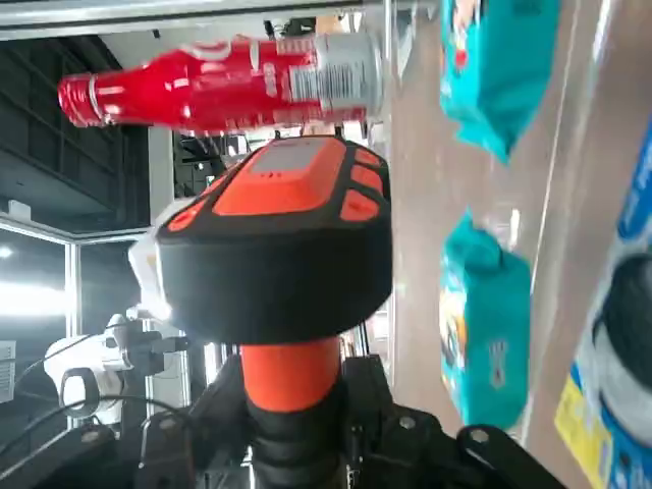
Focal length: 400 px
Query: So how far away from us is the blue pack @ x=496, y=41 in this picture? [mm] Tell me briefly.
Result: From the viewpoint of this photo, the blue pack @ x=496, y=41 is 153 mm away.
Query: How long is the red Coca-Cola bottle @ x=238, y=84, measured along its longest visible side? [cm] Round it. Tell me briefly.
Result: A ruler laid along the red Coca-Cola bottle @ x=238, y=84 would read about 19 cm.
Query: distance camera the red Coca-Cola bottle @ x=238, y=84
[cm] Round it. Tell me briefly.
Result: The distance between the lens and the red Coca-Cola bottle @ x=238, y=84 is 22 cm.
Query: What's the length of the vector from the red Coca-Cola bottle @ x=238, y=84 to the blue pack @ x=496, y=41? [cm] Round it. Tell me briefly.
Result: The straight-line distance between the red Coca-Cola bottle @ x=238, y=84 and the blue pack @ x=496, y=41 is 13 cm.
